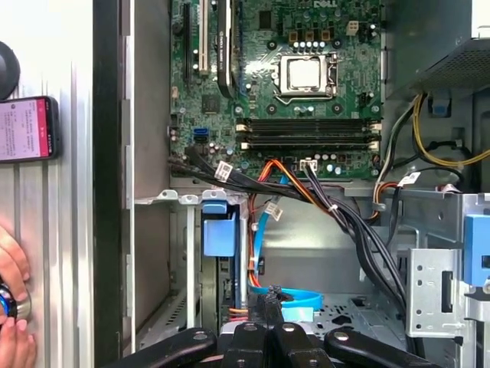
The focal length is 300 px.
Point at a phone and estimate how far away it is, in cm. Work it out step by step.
Position in the image: (29, 120)
Edges: (28, 97), (30, 160)
Apparent span = sqrt((30 - 28)^2 + (160 - 97)^2) = 63 px
Physical span: about 8.0 cm
Depth = focal length * physical span / apparent span = 300 * 8.0 / 63 = 38.1 cm
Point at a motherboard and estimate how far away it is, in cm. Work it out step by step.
Position in the image: (276, 77)
Edges: (171, 89), (380, 89)
Apparent span = 380 - 171 = 209 px
Physical span: about 24.2 cm
Depth = focal length * physical span / apparent span = 300 * 24.2 / 209 = 34.7 cm
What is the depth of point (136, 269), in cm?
26.7
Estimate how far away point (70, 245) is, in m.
0.390
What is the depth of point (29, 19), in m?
0.389
